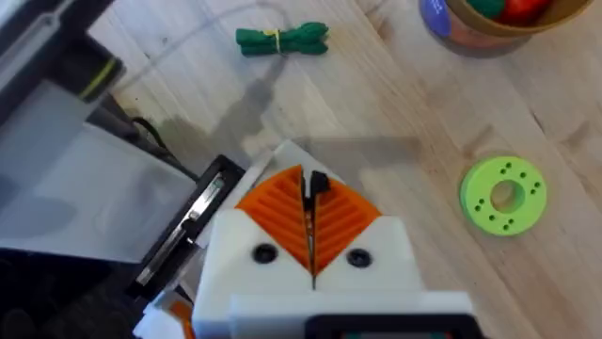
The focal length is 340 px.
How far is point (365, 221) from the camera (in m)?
0.163
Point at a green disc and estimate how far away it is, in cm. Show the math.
Location: (504, 220)
Edge pixels: (460, 196), (546, 196)
Size in pixels = 546 - 460 = 86 px
True size ≈ 9.1 cm
Depth = focal length · true size / size in pixels = 340 · 9.1 / 86 = 36.0 cm
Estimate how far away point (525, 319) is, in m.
0.404
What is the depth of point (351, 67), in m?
0.388
